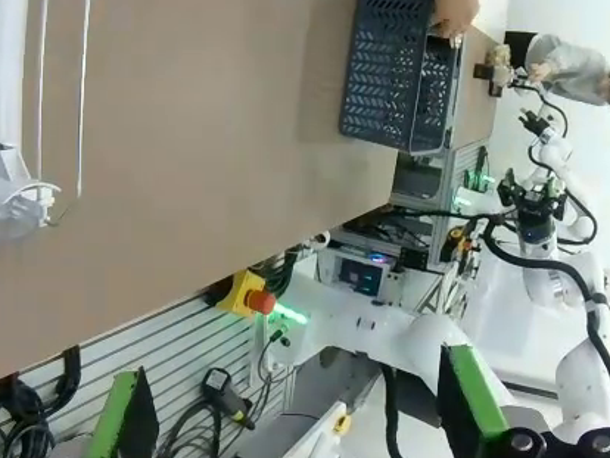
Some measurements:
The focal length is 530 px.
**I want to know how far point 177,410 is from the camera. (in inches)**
34.9

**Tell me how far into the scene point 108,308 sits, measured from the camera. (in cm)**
49.2

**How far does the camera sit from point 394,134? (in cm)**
81.2

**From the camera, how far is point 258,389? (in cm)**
114.0

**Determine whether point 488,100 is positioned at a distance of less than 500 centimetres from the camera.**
yes

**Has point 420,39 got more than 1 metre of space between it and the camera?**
no

